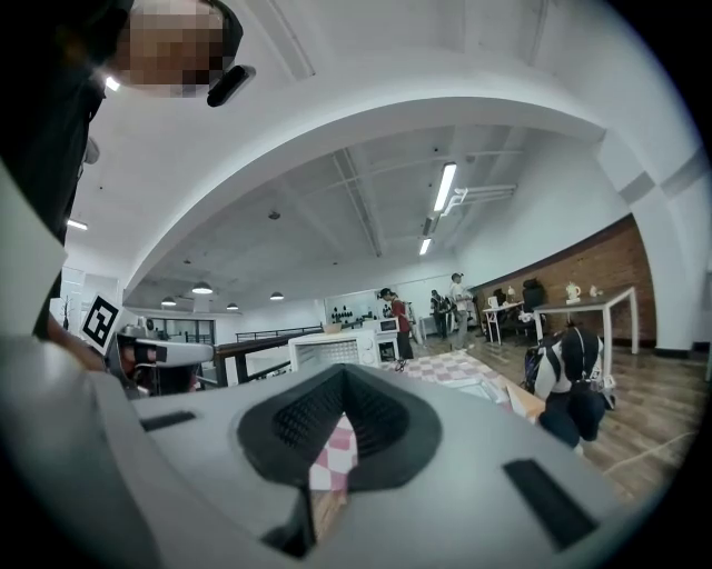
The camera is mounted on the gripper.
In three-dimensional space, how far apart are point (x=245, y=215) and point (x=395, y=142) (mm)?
A string stretched from point (x=245, y=215) to point (x=395, y=142) would measure 3240 mm.
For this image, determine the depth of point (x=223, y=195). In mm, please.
In camera coordinates, point (x=223, y=195) has a depth of 1073 mm.
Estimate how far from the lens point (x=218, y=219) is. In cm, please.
The z-distance from the camera to point (x=218, y=219) is 305.2 cm.
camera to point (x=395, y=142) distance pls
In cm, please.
From the lens, point (x=395, y=142) is about 205.0 cm away.
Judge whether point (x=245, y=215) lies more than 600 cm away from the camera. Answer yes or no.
no
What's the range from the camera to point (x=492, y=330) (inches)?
The distance between the lens and point (x=492, y=330) is 123.6 in.
